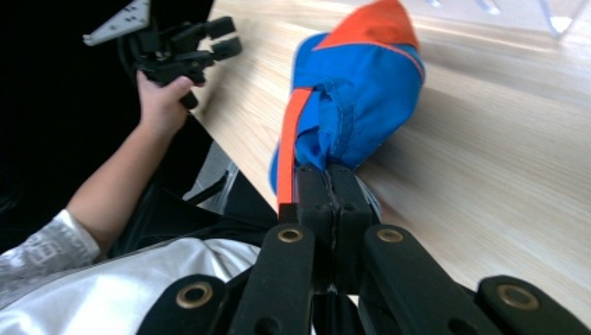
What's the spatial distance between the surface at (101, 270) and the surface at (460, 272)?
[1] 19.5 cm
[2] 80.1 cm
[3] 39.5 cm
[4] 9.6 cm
3
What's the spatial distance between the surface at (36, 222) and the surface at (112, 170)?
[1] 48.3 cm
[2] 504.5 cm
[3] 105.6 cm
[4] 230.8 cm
3
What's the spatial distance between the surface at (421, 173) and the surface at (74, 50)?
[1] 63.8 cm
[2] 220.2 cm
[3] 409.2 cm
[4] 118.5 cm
4
